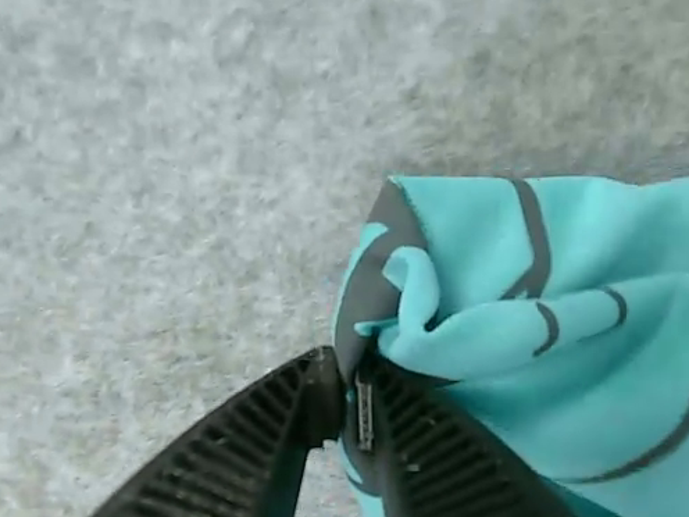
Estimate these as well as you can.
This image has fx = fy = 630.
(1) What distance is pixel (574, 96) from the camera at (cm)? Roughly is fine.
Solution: Approximately 14 cm
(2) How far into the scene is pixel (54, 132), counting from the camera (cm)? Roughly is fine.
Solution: Approximately 15 cm
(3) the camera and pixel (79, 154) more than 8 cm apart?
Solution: Yes
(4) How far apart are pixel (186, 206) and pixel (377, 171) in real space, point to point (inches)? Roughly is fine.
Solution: Approximately 2 in
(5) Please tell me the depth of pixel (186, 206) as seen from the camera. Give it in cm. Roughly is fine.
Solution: Approximately 16 cm
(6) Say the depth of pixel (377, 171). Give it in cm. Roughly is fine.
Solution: Approximately 15 cm
